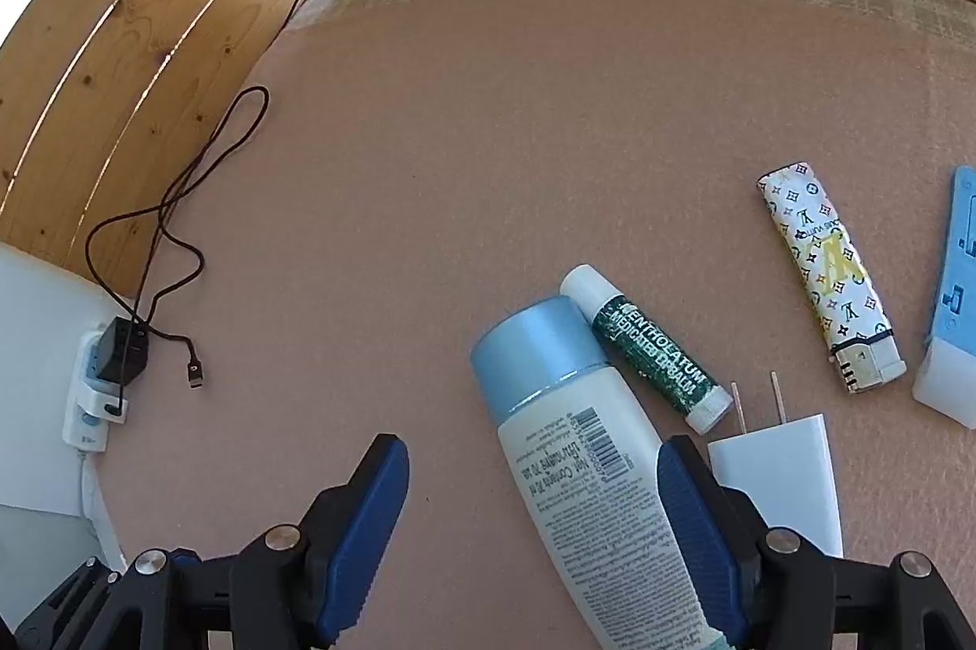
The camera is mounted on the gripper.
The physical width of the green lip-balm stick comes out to 0.015 metres.
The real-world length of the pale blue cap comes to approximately 0.040 metres.
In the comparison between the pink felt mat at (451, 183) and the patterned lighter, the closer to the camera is the patterned lighter.
